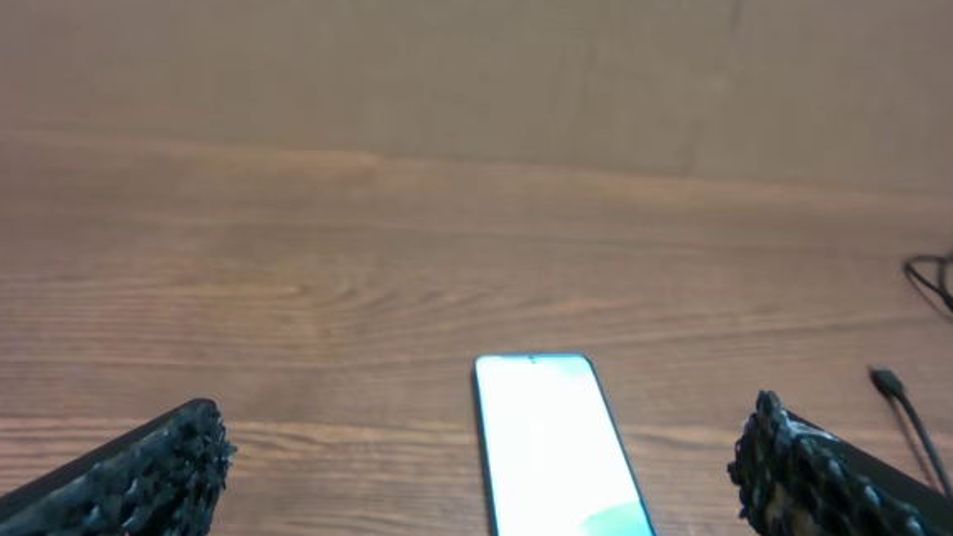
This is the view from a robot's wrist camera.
You point straight at the phone after moving 3.6 centimetres to the right and 15.6 centimetres down.
In the gripper's forward direction, the gap from the tips to the phone measures 11.6 centimetres.
